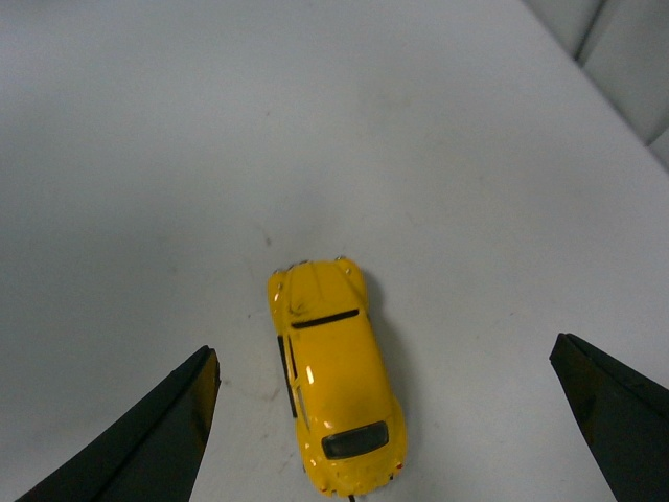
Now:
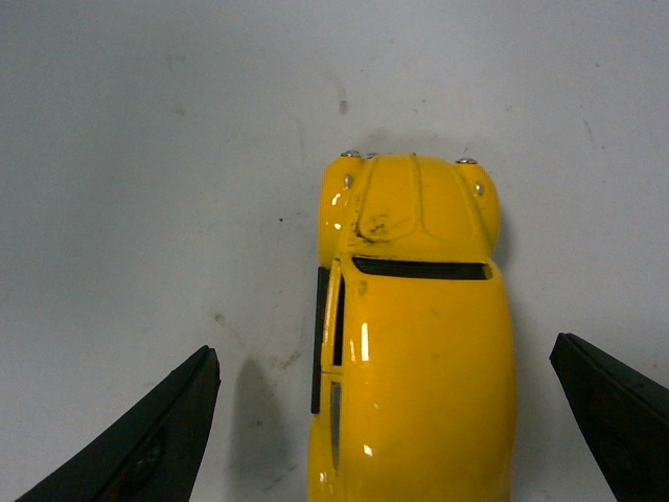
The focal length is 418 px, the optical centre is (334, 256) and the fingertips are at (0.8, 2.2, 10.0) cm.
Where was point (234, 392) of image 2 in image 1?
[247, 423]
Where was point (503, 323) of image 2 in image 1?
[370, 335]
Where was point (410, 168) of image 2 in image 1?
[310, 270]
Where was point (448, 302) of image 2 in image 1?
[339, 331]
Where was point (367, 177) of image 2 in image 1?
[289, 281]
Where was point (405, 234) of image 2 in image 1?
[314, 305]
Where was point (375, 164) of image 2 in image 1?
[292, 273]
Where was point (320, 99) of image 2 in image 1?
[254, 241]
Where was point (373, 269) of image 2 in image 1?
[302, 326]
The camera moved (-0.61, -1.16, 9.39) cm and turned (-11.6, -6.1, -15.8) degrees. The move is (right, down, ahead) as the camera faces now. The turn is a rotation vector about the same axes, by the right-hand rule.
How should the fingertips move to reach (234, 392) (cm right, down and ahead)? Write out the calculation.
Match in image 1: (247, 423)
Lens distortion: small
With the camera's turn undone = (247, 423) rotated by (11.6, 6.1, 15.8) degrees = (268, 308)
Disparity in y = 308 - 392 = -84 px
Pixels from centre = 308 - 256 = 52 px
Depth = (focal length * move down - pixels from centre * move ahead) / disparity = (418 * (-1.16) - 52 * 9.39) / (-84) = (-484.88 - 488.28) / (-84) = -973.16 / (-84) = 11.6 cm
Right of the camera = (x - centre x) * depth / focal length = (234 - 334) * 11.6 / 418 = -2.8 cm
Down from the camera = (y - centre y) * depth / focal length = (392 - 256) * 11.6 / 418 = 3.8 cm
From the fingertips = (right, down, depth) - fingertips = (-2.8, 3.8, 11.6) - (0.8, 2.2, 10.0) = (-3.6, 1.6, 1.6) cm
If I closed now, would that point be between the fingertips? no
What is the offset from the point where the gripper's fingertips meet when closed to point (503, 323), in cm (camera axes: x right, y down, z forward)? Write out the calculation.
Match in image 1: (370, 335)
Lens distortion: small
With the camera's turn undone = (370, 335) rotated by (11.6, 6.1, 15.8) degrees = (403, 264)
Disparity in x = 403 - 503 = -100 px
Pixels from centre = 403 - 334 = 69 px
Depth = (focal length * move right - pixels from centre * move ahead) / disparity = (418 * (-0.61) - 69 * 9.39) / (-100) = (-254.98 - 647.91) / (-100) = -902.89 / (-100) = 9.0 cm
Right of the camera = (x - centre x) * depth / focal length = (503 - 334) * 9.0 / 418 = 3.6 cm
Down from the camera = (y - centre y) * depth / focal length = (323 - 256) * 9.0 / 418 = 1.4 cm
From the fingertips = (right, down, depth) - fingertips = (3.6, 1.4, 9.0) - (0.8, 2.2, 10.0) = (2.8, -0.8, -1.0) cm
If I closed now, would that point be between the fingertips? maybe
